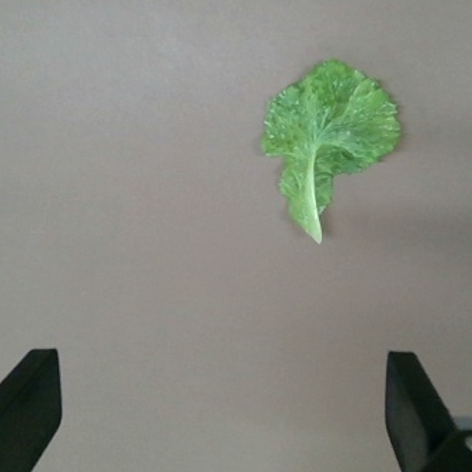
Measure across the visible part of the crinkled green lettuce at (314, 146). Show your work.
Actual span: about 14.1 cm
Edges: (280, 190), (369, 77)
Apparent span = sqrt((369 - 280)^2 + (190 - 77)^2) = 144 px
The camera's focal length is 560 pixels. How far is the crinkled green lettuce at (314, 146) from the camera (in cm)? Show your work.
Distance from the camera = focal length * actual span / apparent span = 560 * 14.1 / 144 = 54.8 cm
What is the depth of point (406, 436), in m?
0.130
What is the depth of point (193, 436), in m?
0.618
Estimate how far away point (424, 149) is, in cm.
53.9
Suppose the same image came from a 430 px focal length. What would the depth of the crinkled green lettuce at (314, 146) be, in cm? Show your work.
Distance from the camera = focal length * actual span / apparent span = 430 * 14.1 / 144 = 42.1 cm
